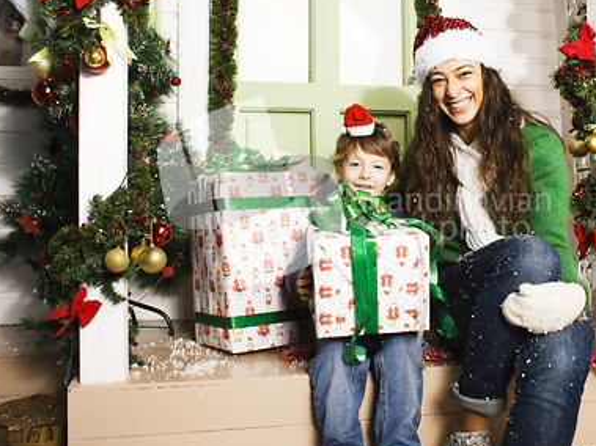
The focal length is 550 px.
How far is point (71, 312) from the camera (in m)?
1.371
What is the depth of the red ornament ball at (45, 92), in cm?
141.3
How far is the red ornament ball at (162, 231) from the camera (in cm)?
148.2
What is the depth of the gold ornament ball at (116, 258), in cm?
136.6
